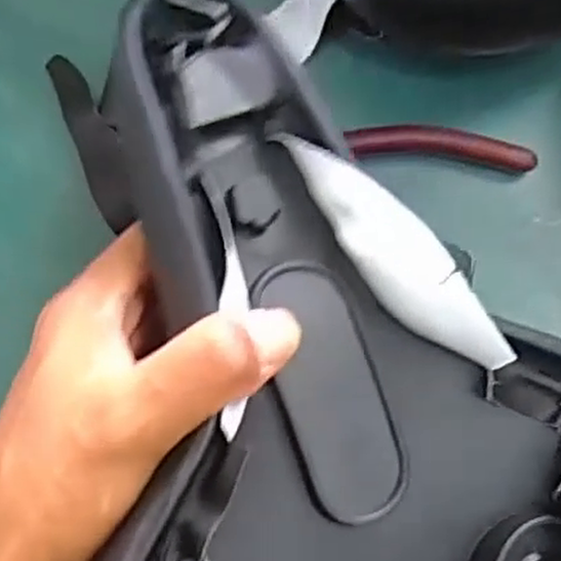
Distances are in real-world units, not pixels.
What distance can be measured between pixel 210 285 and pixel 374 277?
0.159 feet

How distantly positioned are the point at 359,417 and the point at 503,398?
0.147 feet

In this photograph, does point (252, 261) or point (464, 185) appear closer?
point (252, 261)

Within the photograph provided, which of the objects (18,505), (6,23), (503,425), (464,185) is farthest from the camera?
(6,23)

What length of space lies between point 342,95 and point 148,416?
0.612 ft

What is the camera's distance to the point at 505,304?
30.3cm

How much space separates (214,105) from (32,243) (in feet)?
0.521

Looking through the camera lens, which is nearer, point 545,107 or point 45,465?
point 45,465

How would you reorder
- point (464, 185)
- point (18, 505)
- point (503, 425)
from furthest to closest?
point (464, 185), point (503, 425), point (18, 505)

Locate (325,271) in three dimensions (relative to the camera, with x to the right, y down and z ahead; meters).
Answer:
(0.013, -0.002, 0.225)

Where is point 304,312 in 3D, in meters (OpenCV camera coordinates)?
(0.007, 0.010, 0.220)

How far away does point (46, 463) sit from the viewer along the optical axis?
0.605 ft

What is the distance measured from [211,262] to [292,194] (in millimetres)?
39

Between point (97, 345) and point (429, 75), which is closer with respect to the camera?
point (97, 345)

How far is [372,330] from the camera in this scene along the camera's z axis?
22.4 cm

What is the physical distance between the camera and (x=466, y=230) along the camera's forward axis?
1.003 feet

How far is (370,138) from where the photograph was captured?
11.78 inches

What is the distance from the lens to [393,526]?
23.4 centimetres

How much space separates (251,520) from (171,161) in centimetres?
10.1

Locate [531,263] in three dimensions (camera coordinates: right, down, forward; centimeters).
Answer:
(9.6, -0.5, 30.6)

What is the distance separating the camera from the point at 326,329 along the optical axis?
221 millimetres

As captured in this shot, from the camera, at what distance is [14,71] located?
341 mm

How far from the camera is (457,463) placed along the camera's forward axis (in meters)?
0.239
